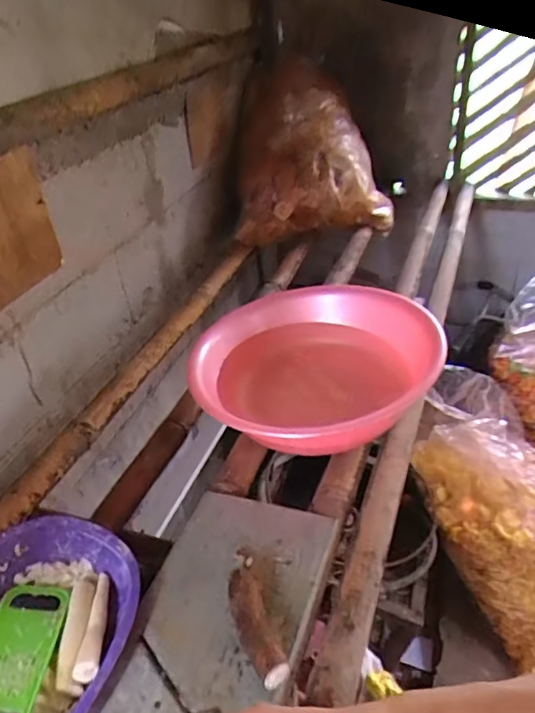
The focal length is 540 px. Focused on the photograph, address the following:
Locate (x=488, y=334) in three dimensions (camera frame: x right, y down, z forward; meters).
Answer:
(0.695, -0.069, 1.705)

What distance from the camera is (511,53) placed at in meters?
1.53

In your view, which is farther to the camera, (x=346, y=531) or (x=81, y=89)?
(x=81, y=89)

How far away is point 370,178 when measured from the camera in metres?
1.46

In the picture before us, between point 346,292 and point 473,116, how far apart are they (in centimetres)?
96.5

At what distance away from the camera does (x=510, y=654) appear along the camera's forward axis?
4.639ft

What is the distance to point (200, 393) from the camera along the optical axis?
81.6 centimetres

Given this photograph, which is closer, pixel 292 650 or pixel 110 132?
pixel 292 650

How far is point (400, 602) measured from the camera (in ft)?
4.14

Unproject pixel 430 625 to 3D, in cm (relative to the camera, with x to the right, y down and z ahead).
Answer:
(45.6, 75.4, 152.1)

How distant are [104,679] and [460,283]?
65.37 inches

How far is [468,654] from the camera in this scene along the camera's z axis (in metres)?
1.47

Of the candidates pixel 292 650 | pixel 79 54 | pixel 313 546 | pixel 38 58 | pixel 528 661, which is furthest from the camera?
pixel 528 661

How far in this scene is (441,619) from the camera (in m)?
1.52

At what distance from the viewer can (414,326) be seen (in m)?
1.09

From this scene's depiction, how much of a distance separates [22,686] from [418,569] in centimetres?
96.7

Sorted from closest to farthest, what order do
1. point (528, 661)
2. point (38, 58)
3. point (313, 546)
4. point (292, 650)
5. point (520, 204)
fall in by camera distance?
point (292, 650) → point (313, 546) → point (38, 58) → point (528, 661) → point (520, 204)

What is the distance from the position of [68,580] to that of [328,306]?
2.142 feet

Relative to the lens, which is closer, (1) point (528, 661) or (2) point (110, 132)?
(2) point (110, 132)

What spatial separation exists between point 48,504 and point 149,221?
669 millimetres

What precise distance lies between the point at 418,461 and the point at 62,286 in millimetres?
991

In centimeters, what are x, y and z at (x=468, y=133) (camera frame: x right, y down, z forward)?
(61.1, -67.9, 165.5)

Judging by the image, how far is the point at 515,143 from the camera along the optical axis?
5.569 feet
